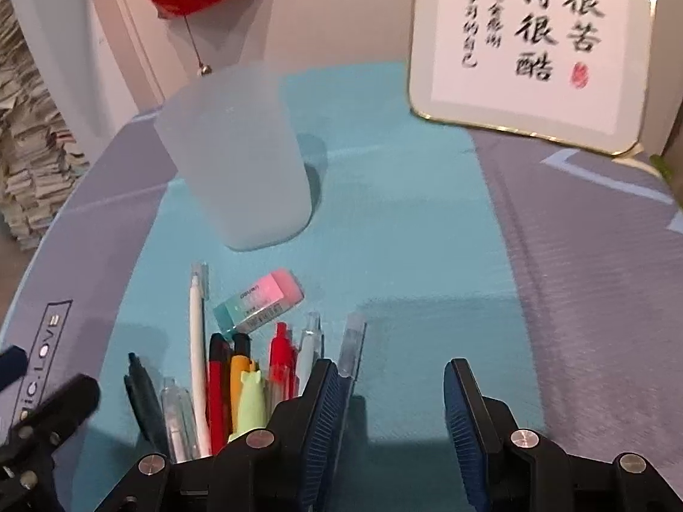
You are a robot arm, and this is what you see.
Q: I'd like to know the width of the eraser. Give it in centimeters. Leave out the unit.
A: 2
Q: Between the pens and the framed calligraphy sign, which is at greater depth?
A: framed calligraphy sign
